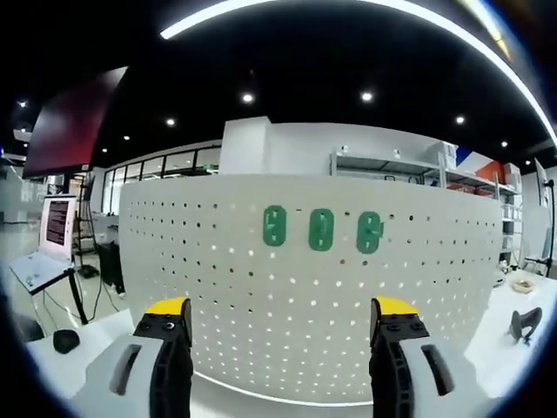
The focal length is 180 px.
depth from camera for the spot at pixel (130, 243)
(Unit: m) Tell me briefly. Somewhere near 0.266 m.
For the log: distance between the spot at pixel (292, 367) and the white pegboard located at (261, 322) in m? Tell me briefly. Around 0.090 m.
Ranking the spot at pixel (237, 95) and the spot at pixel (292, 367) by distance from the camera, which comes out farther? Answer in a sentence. The spot at pixel (237, 95) is the more distant one.
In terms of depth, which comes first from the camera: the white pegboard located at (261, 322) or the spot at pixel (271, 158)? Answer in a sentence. The nearer one is the white pegboard located at (261, 322).
